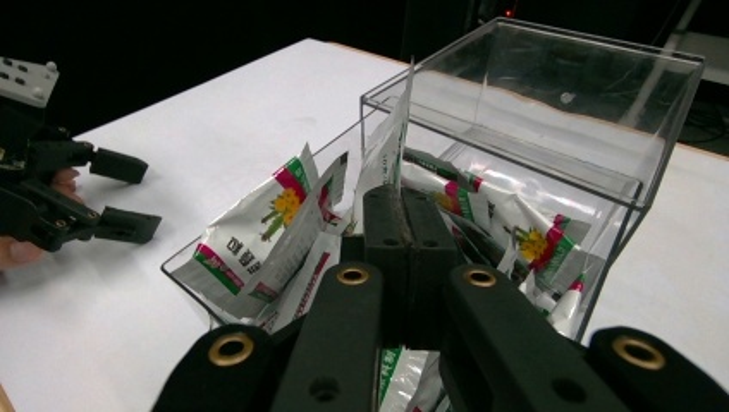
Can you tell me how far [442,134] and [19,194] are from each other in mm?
254

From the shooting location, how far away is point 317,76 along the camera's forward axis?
50.4 cm

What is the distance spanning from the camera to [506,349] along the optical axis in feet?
0.18

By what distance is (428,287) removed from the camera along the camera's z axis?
81 millimetres

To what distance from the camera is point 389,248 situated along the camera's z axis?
81mm

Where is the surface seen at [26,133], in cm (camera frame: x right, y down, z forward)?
(-21.2, -4.6, 23.4)

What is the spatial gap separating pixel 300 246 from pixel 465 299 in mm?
125

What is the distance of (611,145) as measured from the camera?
0.32m

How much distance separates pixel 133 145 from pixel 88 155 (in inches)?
3.46

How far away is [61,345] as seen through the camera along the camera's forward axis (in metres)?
0.23

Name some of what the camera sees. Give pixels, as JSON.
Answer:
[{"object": "clear box", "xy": [551, 184]}]

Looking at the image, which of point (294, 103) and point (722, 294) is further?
point (294, 103)

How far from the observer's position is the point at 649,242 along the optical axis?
28.1cm

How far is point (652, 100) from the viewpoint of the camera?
284 mm

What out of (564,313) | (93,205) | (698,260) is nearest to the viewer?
(564,313)

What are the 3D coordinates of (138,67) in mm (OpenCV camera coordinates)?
(-512, -314, 842)

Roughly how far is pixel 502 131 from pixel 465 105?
0.194ft

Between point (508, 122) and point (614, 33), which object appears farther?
point (614, 33)
